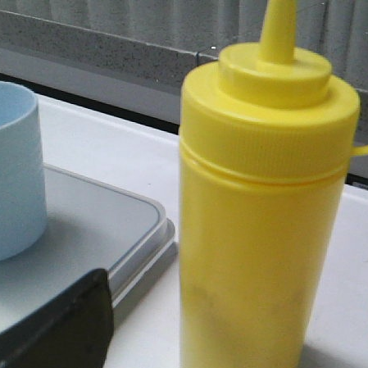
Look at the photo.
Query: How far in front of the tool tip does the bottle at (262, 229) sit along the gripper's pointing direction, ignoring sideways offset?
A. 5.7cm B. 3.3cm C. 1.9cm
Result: C
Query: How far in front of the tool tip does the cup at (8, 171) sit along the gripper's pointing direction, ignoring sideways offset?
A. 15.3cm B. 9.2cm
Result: B
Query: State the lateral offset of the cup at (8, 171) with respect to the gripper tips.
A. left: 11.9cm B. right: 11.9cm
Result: A
